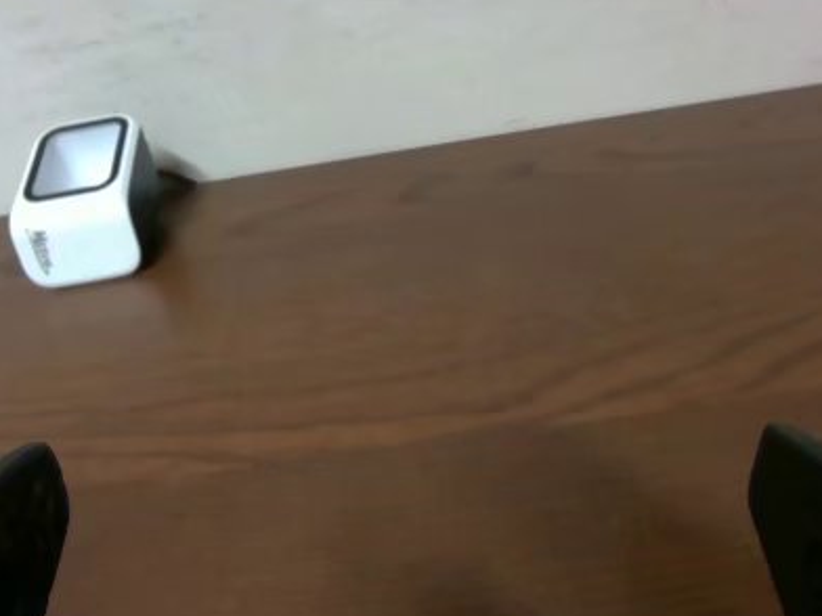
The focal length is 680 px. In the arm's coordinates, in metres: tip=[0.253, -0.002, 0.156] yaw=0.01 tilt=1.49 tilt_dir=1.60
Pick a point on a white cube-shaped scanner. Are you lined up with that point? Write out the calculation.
White cube-shaped scanner: pixel (89, 198)
Spot straight below the gripper: below the picture
Error right in the picture ≈ -0.230 m
Error up in the picture ≈ 0.359 m
Picture right, in the arm's axes = (cos(yaw), sin(yaw)) = (cos(0.01), sin(0.01)) = (1.000, 0.010)
Picture up, in the arm's axes = (-sin(yaw), cos(yaw)) = (-0.010, 1.000)
Move = error right × picture right + error up × picture up = -0.230 × (1.000, 0.010) + 0.359 × (-0.010, 1.000) = (-0.234, 0.357) m
Goal = tip + move = (0.253, -0.002) + (-0.234, 0.357) = (0.019, 0.355) m
Distance to move = √((-0.234)² + 0.357²) = 0.427 m
Lined up (within 0.02 m)? 0.427 ≥ 0.02, so no
